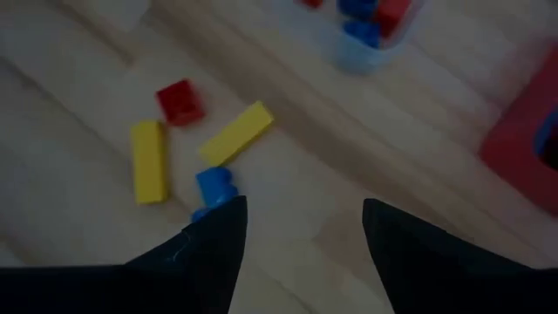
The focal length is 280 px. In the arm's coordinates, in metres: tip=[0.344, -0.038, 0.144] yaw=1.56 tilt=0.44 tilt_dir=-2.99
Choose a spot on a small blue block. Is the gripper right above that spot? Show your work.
Small blue block: pixel (214, 182)
Where the gripper would land: (306, 190)
Error right in the picture: about -0.077 m
Error up in the picture: about 0.007 m
Picture right, in the arm's axes = (cos(yaw), sin(yaw)) = (cos(1.56), sin(1.56)) = (0.011, 1.000)
Picture up, in the arm's axes = (-sin(yaw), cos(yaw)) = (-1.000, 0.011)
Move = error right * picture right + error up * picture up = -0.077 * (0.011, 1.000) + 0.007 * (-1.000, 0.011) = (-0.008, -0.077) m
Target = tip + move = (0.344, -0.038) + (-0.008, -0.077) = (0.336, -0.115) m
Length of the move = sqrt((-0.008)^2 + (-0.077)^2) = 0.077 m
Lined up (within 0.02 m)? 0.077 >= 0.02, so no
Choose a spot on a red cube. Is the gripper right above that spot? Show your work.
Red cube: pixel (181, 101)
Where the gripper would land: (306, 190)
Error right in the picture: about -0.111 m
Error up in the picture: about 0.079 m
Picture right, in the arm's axes = (cos(yaw), sin(yaw)) = (cos(1.56), sin(1.56)) = (0.011, 1.000)
Picture up, in the arm's axes = (-sin(yaw), cos(yaw)) = (-1.000, 0.011)
Move = error right * picture right + error up * picture up = -0.111 * (0.011, 1.000) + 0.079 * (-1.000, 0.011) = (-0.080, -0.110) m
Target = tip + move = (0.344, -0.038) + (-0.080, -0.110) = (0.264, -0.148) m
Length of the move = sqrt((-0.080)^2 + (-0.110)^2) = 0.136 m
Lined up (within 0.02 m)? 0.136 >= 0.02, so no
